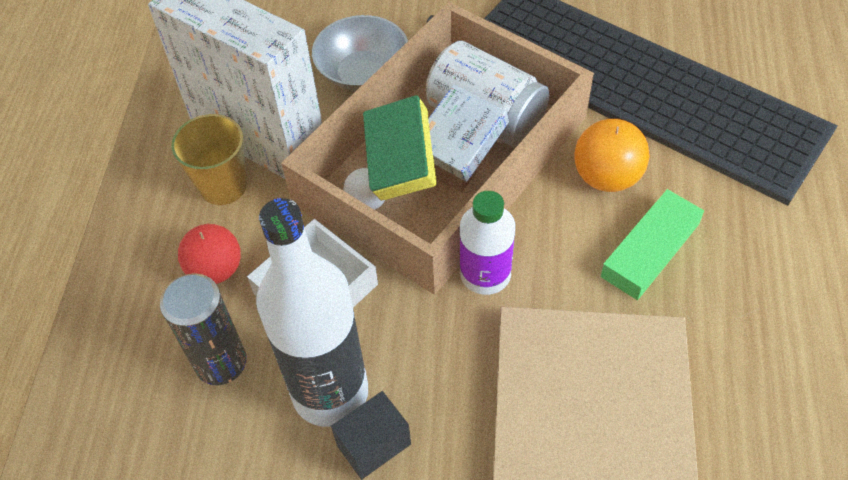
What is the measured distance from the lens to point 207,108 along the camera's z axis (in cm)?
103.6

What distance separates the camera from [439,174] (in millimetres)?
1029

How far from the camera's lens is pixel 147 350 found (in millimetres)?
937

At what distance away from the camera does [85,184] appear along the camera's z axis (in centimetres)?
202.0

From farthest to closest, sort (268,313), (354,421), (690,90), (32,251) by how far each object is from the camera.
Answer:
(32,251) → (690,90) → (354,421) → (268,313)

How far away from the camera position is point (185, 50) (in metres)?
0.963

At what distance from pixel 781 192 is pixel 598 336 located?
0.922ft

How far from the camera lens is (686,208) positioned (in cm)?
98.0

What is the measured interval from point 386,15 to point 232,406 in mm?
560

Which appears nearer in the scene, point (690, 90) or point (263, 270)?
point (263, 270)

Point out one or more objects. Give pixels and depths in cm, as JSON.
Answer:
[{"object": "jar", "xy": [490, 87], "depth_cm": 101.0}, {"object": "can", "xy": [203, 328], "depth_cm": 81.5}]

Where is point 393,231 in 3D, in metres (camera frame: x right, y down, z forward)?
(-0.030, -0.008, 0.917)

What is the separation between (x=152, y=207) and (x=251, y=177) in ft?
0.378

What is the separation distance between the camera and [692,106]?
1.071 meters

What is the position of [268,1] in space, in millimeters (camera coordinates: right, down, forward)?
(-206, -316, 1218)

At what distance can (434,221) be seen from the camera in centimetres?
101.0

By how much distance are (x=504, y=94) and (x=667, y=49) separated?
25.5cm

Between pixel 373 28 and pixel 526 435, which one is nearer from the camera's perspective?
pixel 526 435
